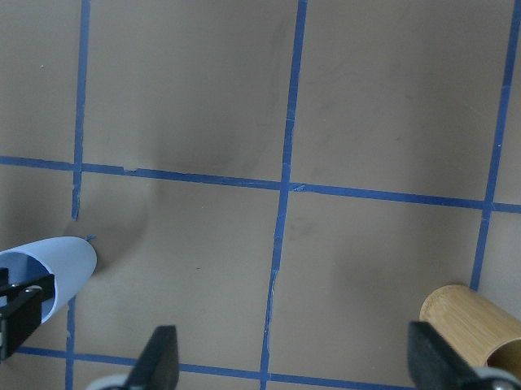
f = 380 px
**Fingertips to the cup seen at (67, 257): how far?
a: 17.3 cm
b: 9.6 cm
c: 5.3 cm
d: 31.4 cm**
d

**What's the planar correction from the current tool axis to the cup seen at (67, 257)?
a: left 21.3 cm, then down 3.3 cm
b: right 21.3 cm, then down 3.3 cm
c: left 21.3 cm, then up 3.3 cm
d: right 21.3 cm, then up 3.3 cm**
a

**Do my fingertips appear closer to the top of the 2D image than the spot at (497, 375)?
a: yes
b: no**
a

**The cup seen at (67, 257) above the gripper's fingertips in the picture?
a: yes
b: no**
a

